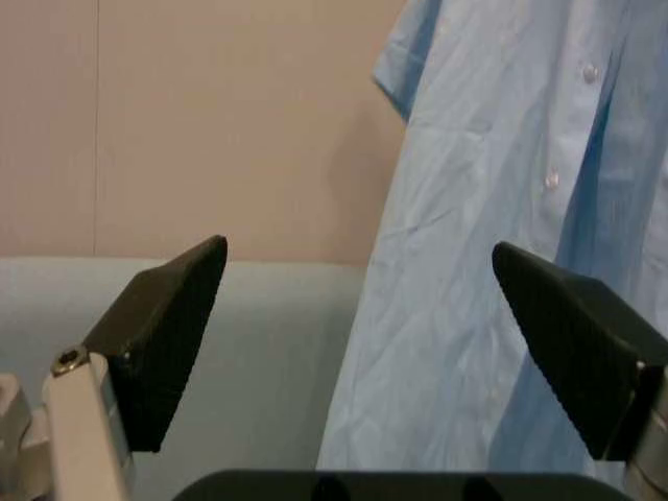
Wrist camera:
1. How far back from the lens is the point at x=328, y=63 in m? Reply in plain English.
The point at x=328, y=63 has a depth from the camera of 0.609 meters.
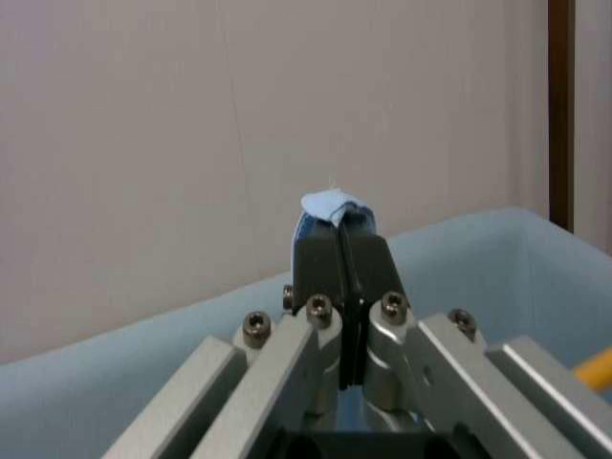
2. How far back from the lens is the point at x=136, y=396 in m? Reply in plain English.
The point at x=136, y=396 has a depth from the camera of 0.513 meters.
